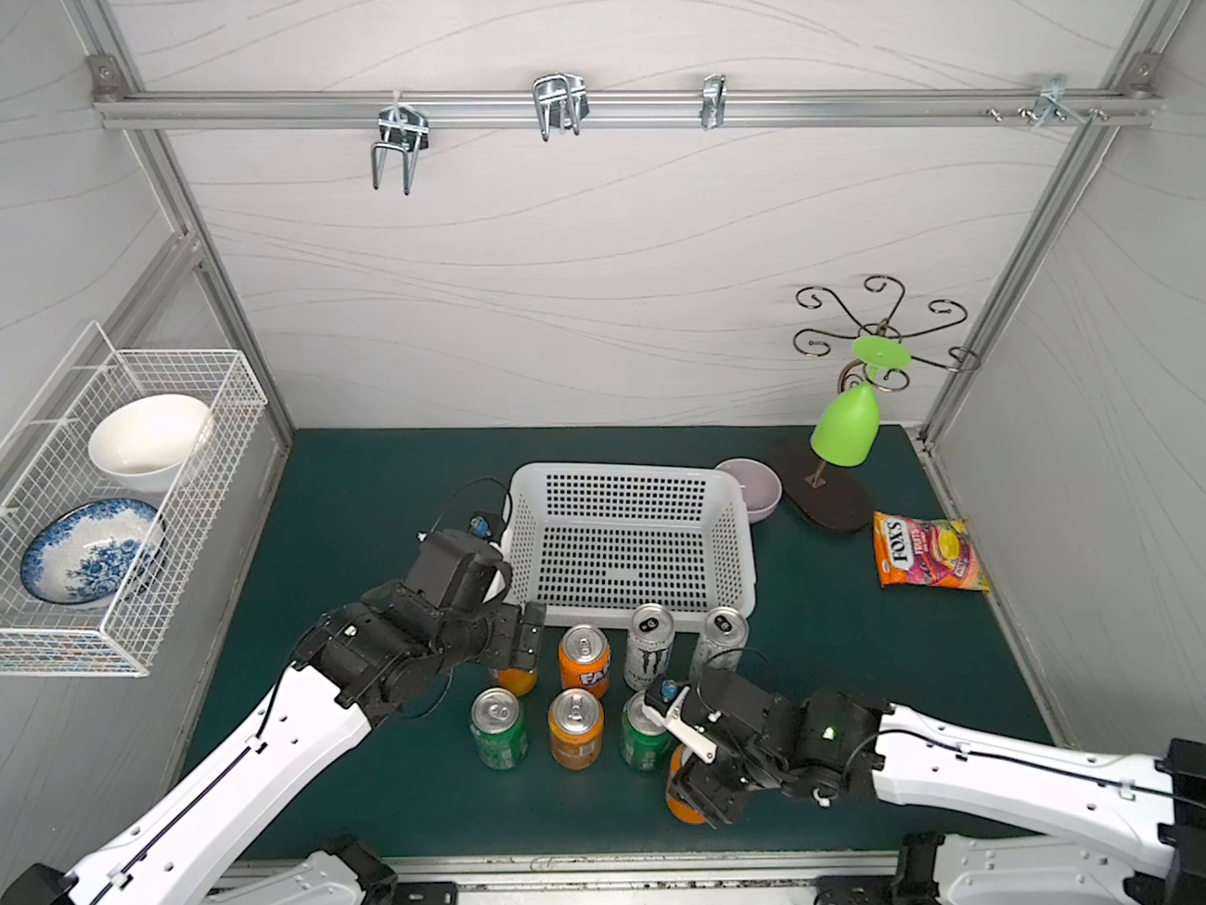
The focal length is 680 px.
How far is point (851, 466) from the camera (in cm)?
98.2
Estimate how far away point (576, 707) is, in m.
0.794
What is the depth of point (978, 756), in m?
0.498
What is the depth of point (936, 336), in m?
0.920
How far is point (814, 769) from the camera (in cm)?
54.7
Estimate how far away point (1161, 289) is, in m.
0.799
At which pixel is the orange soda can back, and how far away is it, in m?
(577, 715), 0.789 m
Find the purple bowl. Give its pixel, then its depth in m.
(762, 484), 1.121 m
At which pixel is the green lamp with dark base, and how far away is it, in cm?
(836, 496), 114.0 cm
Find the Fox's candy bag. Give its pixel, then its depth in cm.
(909, 551), 104.6 cm
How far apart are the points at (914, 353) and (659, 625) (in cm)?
49.5
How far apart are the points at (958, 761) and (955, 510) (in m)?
0.814
